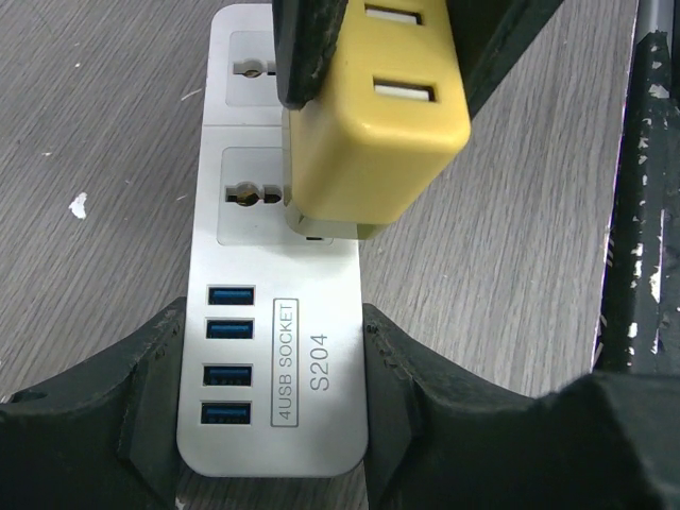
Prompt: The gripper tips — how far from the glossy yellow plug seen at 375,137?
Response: 3.3 inches in a straight line.

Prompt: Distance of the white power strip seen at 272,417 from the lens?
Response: 4.5 inches.

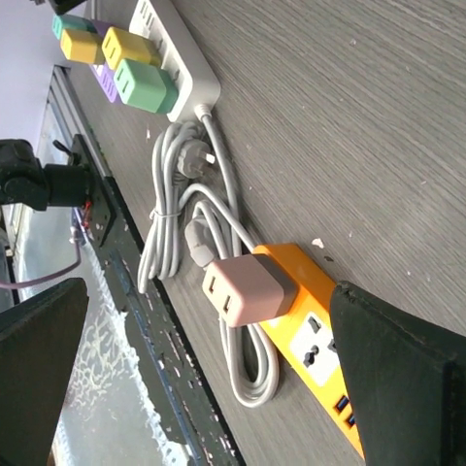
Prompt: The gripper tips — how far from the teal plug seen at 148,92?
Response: 10.3 inches in a straight line.

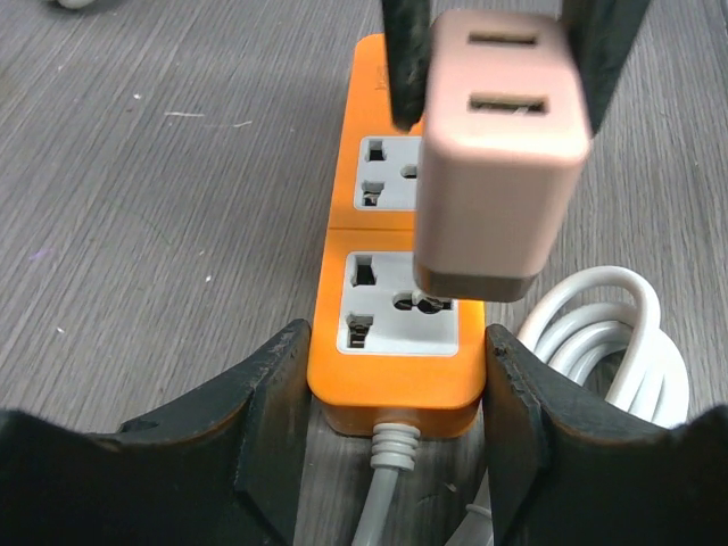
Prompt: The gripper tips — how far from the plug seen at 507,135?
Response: 3.5 inches in a straight line.

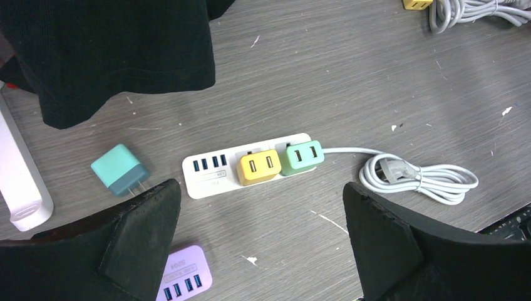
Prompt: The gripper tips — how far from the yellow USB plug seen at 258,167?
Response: 4.8 inches in a straight line.

